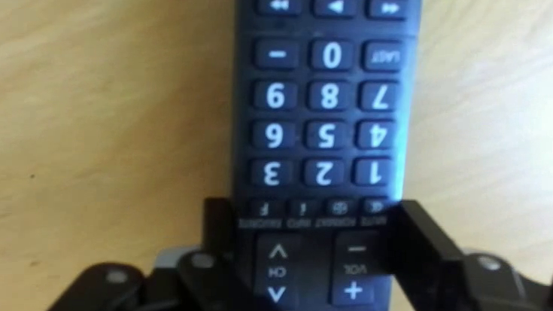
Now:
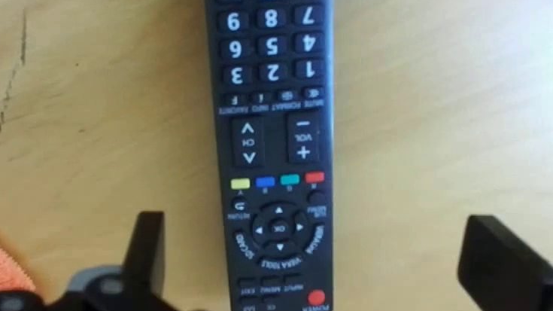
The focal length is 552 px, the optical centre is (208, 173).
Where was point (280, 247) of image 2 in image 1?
out of view
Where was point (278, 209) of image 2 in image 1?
out of view
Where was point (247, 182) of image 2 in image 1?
out of view
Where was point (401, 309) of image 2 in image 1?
out of view
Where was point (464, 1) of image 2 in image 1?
out of view
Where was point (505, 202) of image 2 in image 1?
out of view
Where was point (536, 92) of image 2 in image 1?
out of view
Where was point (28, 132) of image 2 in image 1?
out of view
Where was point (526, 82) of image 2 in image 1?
out of view
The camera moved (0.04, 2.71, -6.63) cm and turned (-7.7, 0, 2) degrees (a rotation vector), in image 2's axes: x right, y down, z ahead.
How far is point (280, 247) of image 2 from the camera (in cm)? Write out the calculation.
In image 1: out of view, so can't triangulate
Depth ≈ 24.5 cm
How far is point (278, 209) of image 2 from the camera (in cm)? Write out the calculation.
In image 1: out of view, so can't triangulate
Depth ≈ 23.9 cm
